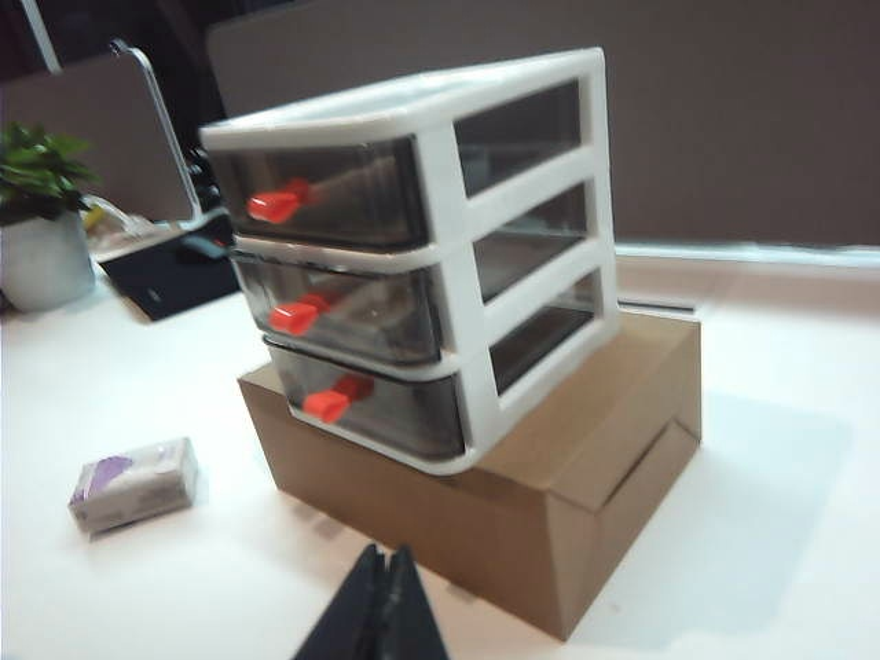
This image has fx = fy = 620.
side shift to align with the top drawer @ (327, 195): 1.7 inches left
